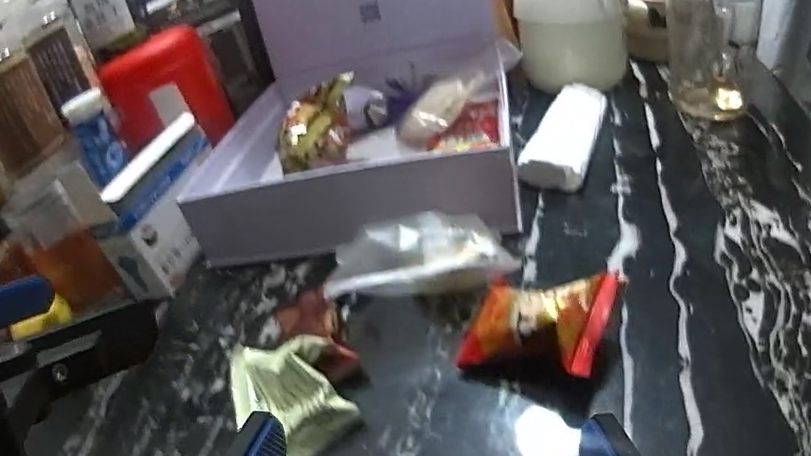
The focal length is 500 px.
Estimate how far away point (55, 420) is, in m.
0.252
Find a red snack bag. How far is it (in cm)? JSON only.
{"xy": [562, 321], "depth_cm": 19.5}
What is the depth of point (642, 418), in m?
0.191
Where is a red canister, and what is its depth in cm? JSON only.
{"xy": [171, 58], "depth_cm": 33.3}
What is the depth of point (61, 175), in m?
0.249
